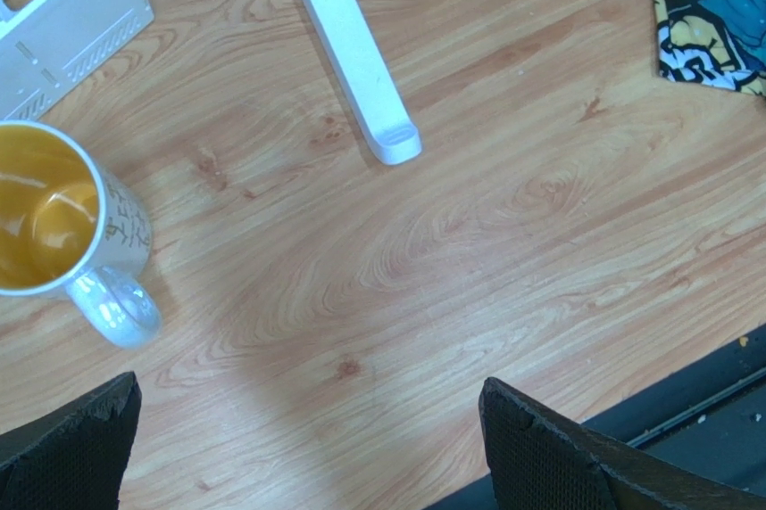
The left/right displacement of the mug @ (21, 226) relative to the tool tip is 18.8cm to the left.
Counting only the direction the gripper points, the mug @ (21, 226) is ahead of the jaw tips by 20.1cm.
